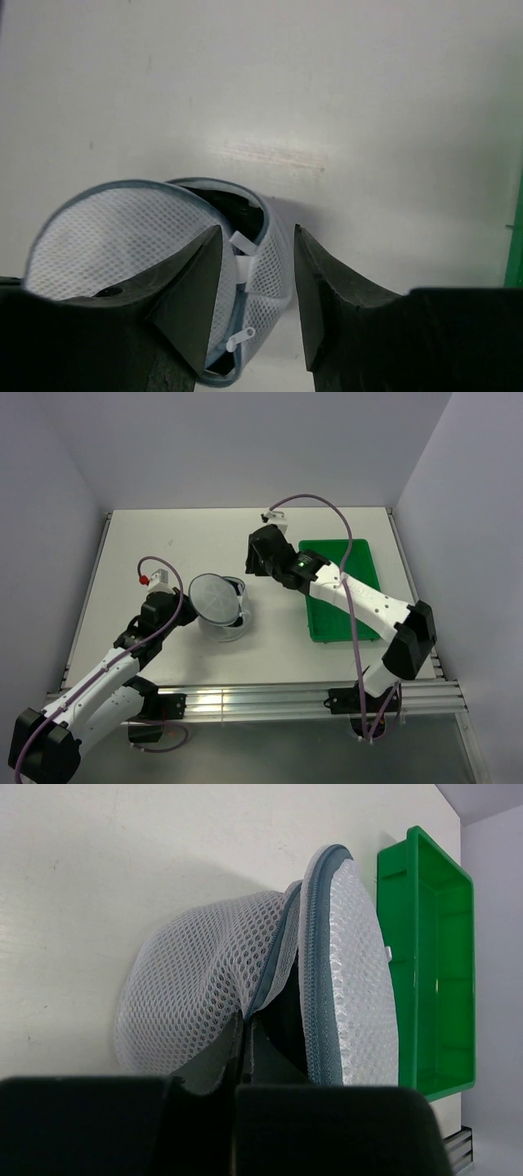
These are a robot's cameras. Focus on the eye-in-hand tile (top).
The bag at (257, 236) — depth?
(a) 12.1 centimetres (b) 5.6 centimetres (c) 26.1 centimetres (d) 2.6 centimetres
(c)
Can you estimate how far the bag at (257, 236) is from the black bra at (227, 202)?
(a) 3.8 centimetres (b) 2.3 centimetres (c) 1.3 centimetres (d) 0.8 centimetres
(a)
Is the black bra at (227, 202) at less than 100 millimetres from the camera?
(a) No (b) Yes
(a)
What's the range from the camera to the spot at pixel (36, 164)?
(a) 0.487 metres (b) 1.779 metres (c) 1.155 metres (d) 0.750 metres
(a)
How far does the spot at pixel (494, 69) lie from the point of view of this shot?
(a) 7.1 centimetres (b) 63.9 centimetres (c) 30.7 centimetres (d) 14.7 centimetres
(c)
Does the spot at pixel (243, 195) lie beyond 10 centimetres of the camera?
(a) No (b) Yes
(b)
